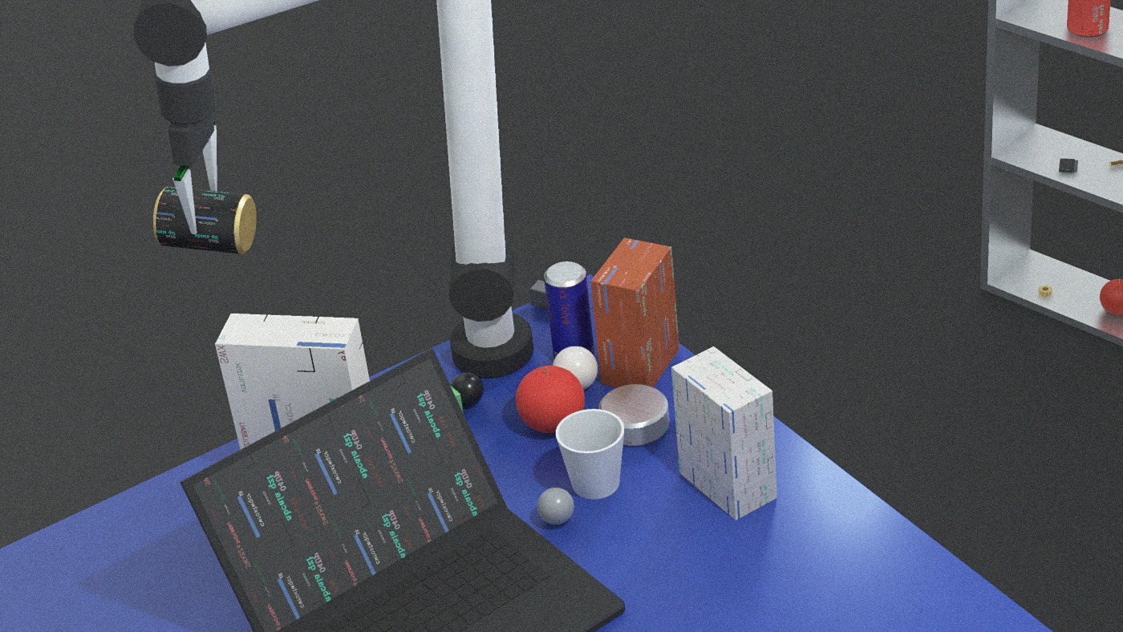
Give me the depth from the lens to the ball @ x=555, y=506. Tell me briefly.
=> The depth is 2.40m.
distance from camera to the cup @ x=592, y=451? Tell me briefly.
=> Depth: 2.40m.
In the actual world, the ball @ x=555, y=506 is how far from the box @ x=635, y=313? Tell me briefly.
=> 0.28m
